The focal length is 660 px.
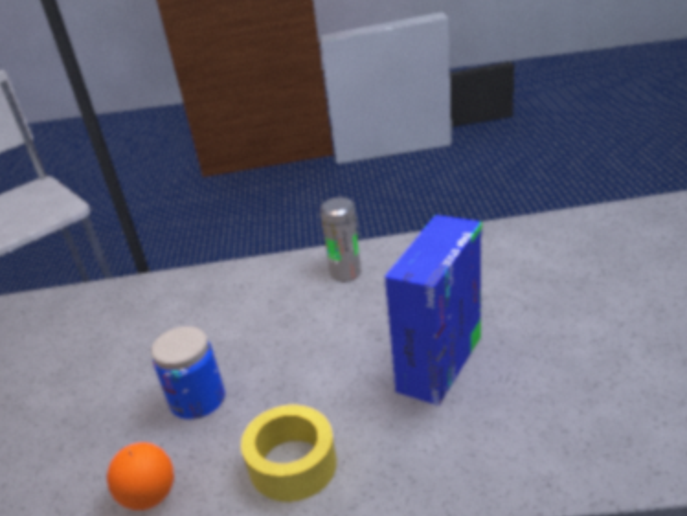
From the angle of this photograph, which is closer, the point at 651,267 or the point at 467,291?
the point at 467,291

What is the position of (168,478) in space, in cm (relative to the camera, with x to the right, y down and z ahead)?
(-20.3, 25.7, 73.2)

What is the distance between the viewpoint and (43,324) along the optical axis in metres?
1.103

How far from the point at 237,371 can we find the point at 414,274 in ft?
1.068

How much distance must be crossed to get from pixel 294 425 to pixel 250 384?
137mm

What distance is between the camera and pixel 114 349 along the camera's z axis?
1.018 meters

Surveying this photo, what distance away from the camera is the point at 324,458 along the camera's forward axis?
734mm

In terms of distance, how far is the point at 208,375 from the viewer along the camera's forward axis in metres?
0.842

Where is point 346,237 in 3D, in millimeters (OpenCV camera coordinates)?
(2, -30, 1053)

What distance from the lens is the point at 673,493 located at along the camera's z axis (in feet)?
2.331

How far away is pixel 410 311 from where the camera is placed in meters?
0.781

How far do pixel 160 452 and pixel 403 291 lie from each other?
0.342 metres

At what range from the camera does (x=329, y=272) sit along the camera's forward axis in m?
1.113

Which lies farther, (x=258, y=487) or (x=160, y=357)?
(x=160, y=357)

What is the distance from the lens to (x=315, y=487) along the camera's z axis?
740 mm

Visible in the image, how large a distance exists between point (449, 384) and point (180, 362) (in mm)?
346

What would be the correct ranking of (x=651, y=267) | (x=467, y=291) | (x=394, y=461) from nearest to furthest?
(x=394, y=461) → (x=467, y=291) → (x=651, y=267)
